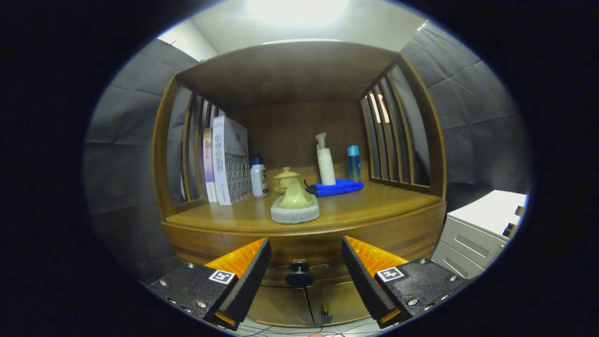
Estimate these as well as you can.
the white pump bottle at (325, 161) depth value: 0.46 m.
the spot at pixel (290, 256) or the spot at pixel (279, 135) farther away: The spot at pixel (279, 135).
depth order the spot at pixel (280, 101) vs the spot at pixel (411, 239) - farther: The spot at pixel (280, 101).
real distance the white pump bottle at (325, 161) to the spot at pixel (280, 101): 0.31 m.
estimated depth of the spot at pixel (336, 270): 0.19 m.
